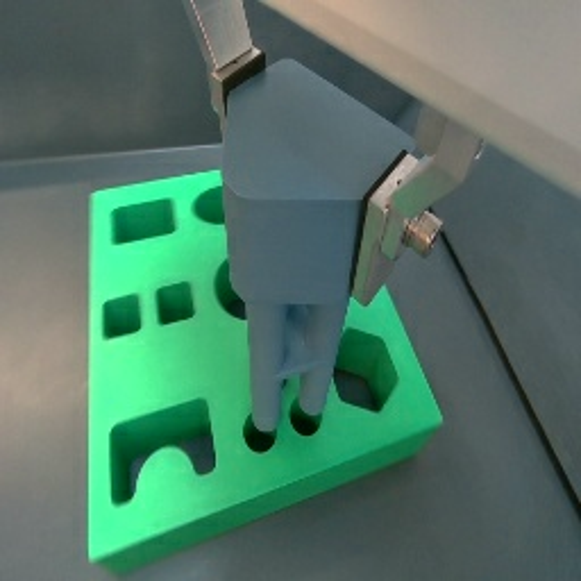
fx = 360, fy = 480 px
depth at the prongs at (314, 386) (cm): 20.0
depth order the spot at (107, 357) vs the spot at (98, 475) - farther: spot at (107, 357)
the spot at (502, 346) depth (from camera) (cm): 33.2
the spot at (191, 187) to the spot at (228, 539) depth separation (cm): 8.4
